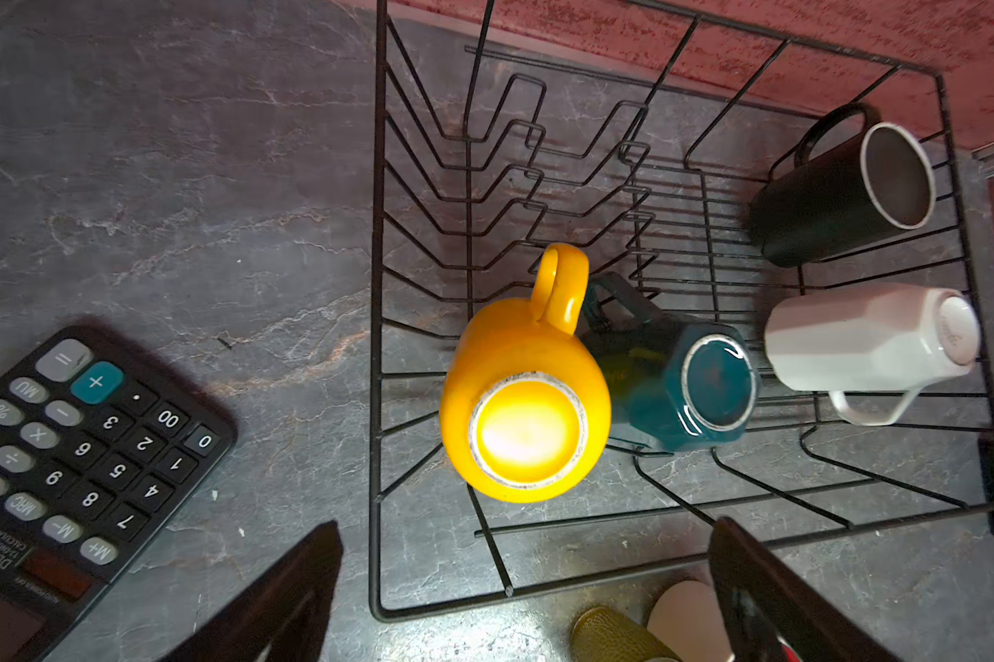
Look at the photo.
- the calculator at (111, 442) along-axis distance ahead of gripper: 11.2 centimeters
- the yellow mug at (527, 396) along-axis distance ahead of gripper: 6.3 centimeters
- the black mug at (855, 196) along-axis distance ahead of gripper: 22.2 centimeters
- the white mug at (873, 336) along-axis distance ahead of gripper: 17.3 centimeters
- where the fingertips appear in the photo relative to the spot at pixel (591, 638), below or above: above
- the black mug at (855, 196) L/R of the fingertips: right
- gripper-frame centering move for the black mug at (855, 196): 24.8 centimeters right; 4.6 centimeters up
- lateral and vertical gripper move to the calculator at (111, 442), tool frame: 24.7 centimeters left; 7.0 centimeters down
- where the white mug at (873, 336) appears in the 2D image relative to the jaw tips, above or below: above
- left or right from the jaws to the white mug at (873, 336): right
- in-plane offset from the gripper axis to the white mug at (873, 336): 25.4 centimeters right; 3.7 centimeters down
